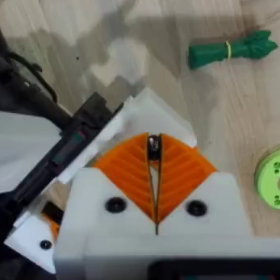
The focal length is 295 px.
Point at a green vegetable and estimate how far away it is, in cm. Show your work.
Position in the image: (234, 50)
Opposite edges: (187, 59), (273, 41)
Apparent size = √((273 − 187)² + (59 − 41)²) = 88 px
Real size ≈ 9.8 cm
Distance = focal length × real size ÷ apparent size = 295 × 9.8 ÷ 88 = 32.9 cm
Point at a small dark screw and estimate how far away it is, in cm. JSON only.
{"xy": [152, 148], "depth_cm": 16.8}
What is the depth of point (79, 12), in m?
0.35
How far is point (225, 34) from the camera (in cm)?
36.0
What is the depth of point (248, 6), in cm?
35.0
